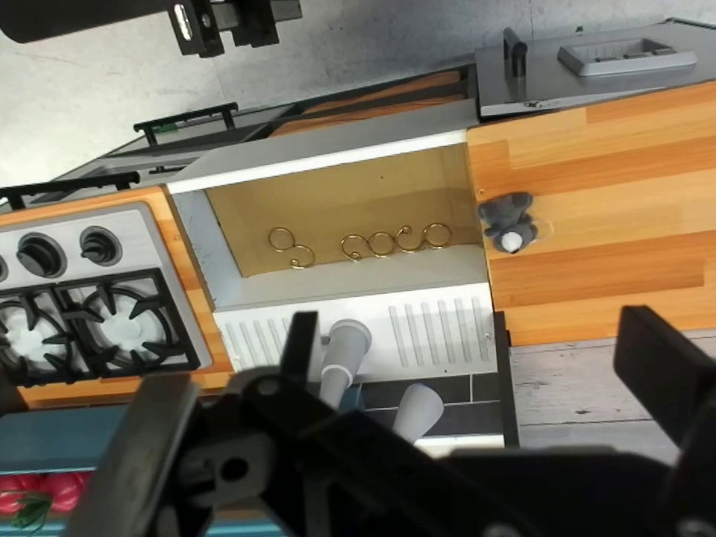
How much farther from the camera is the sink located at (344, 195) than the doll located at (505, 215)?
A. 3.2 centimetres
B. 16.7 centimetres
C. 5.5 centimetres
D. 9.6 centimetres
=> B
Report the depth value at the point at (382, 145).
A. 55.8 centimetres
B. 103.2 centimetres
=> A
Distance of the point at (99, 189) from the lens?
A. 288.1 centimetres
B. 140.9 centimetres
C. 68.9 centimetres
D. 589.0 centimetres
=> C
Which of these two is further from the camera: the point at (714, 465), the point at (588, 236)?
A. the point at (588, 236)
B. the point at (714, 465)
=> A
